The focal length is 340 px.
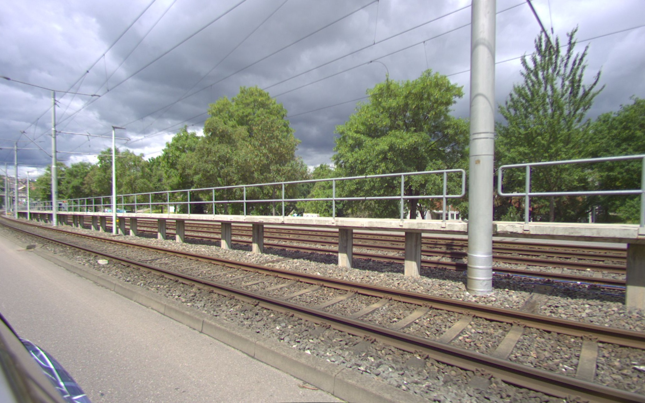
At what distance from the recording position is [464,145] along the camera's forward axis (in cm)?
2943

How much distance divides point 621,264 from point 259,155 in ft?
78.0

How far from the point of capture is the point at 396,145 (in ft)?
78.5

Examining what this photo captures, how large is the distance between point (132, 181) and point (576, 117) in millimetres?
53007

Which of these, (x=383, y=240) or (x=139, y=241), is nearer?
(x=383, y=240)

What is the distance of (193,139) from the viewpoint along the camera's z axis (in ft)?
118

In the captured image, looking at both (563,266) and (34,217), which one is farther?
(34,217)

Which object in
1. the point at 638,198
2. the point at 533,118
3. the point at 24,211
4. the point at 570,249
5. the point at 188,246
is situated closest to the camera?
the point at 570,249

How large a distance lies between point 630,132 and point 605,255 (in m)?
36.7

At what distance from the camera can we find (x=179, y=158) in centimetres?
3448

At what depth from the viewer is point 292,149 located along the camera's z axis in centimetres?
2629

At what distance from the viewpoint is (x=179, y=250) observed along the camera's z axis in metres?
10.9

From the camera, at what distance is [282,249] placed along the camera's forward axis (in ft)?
35.1

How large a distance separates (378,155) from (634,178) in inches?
1137

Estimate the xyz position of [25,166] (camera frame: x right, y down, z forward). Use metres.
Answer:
(-42.15, -4.79, 48.34)

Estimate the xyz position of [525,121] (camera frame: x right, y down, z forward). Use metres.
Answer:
(12.86, -4.76, 20.75)

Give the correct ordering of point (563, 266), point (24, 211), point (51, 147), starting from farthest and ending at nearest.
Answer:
point (24, 211)
point (51, 147)
point (563, 266)

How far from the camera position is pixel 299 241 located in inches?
492

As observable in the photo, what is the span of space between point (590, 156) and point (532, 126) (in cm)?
1810

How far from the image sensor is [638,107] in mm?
35365

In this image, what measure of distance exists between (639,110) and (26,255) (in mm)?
51858

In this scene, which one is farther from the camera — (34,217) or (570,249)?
(34,217)

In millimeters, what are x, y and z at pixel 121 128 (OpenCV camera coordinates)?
(-9937, -3527, 17001)
